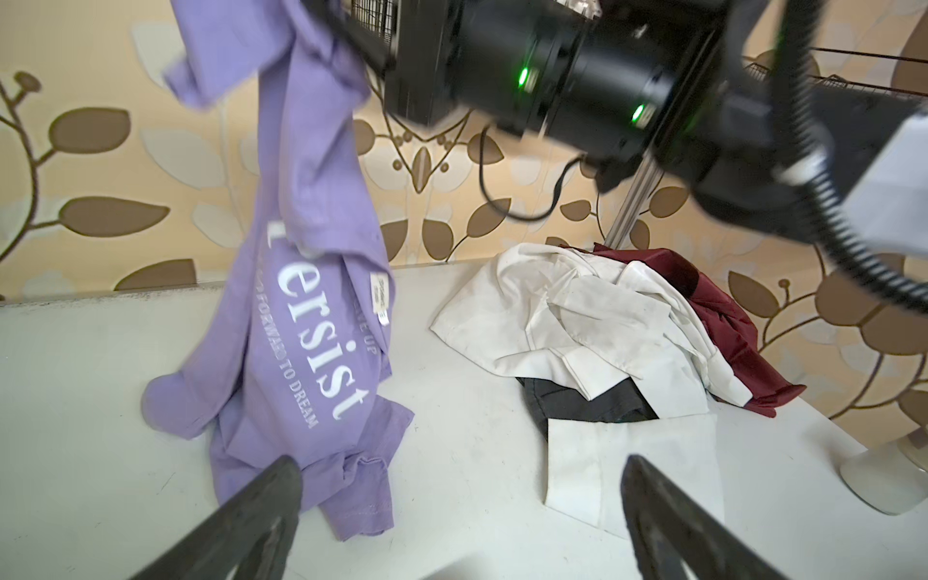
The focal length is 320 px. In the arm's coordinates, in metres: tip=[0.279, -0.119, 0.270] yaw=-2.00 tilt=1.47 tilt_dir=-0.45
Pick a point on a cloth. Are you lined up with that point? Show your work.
Cloth: pixel (575, 319)
Where the gripper would land if lowered vertically: below the image
Error right in the image: about 0.212 m
Error up in the image: about 0.336 m
Image right, in the arm's axes = (cos(yaw), sin(yaw)) = (cos(-2.00), sin(-2.00)) = (-0.416, -0.909)
Image up, in the arm's axes = (-sin(yaw), cos(yaw)) = (0.909, -0.416)
Move = error right * image right + error up * image up = 0.212 * (-0.416, -0.909) + 0.336 * (0.909, -0.416) = (0.217, -0.332) m
Goal = tip + move = (0.279, -0.119) + (0.217, -0.332) = (0.496, -0.451) m
Distance to move = sqrt(0.217^2 + (-0.332)^2) = 0.397 m
Lined up (within 0.02 m)? 0.397 >= 0.02, so no
